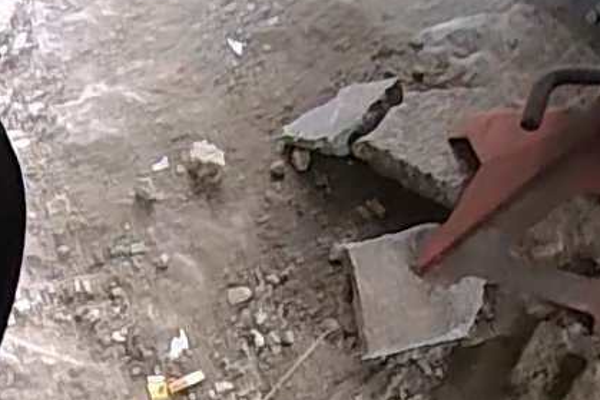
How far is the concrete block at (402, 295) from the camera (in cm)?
73.5
